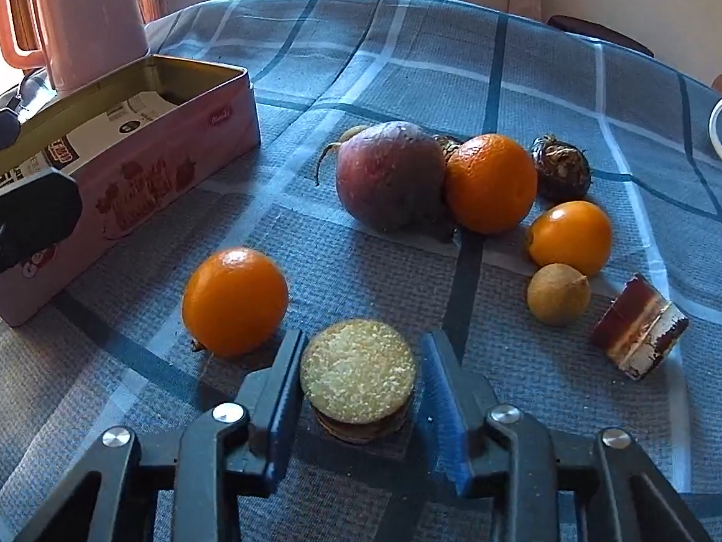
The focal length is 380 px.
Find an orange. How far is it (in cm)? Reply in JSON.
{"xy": [235, 300], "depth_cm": 12.0}
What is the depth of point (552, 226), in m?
0.15
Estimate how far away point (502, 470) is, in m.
0.06
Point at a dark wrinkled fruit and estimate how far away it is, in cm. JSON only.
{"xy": [560, 162], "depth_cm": 19.0}
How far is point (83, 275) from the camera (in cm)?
15.7
